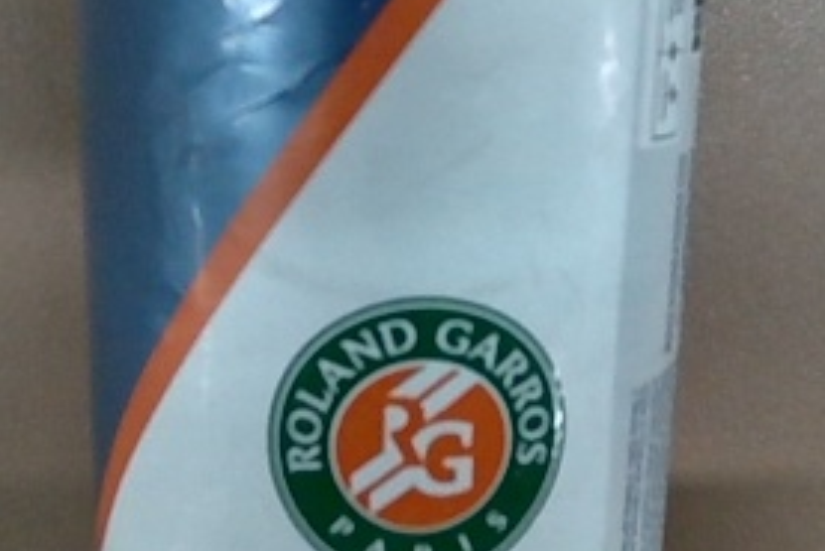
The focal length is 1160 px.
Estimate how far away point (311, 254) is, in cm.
10.9
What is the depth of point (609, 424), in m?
0.123
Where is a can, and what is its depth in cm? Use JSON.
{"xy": [388, 266], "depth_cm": 10.9}
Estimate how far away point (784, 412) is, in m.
0.182
